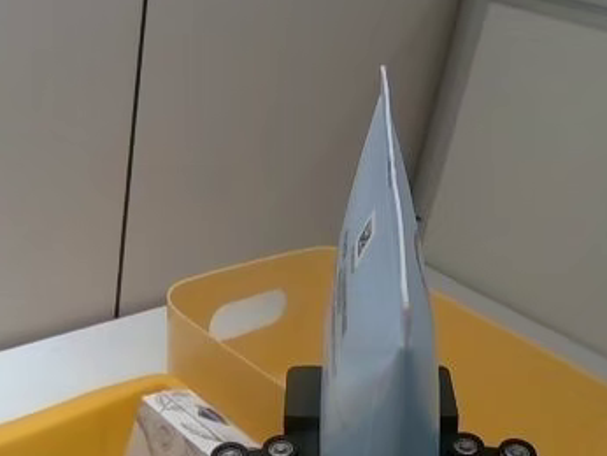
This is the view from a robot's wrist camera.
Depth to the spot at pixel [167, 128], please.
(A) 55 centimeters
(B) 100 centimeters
A
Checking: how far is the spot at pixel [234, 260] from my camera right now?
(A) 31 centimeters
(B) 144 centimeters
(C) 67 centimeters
C
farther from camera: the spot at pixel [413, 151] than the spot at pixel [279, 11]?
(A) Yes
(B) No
A
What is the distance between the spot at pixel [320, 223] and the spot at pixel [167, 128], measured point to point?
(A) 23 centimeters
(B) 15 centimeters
A
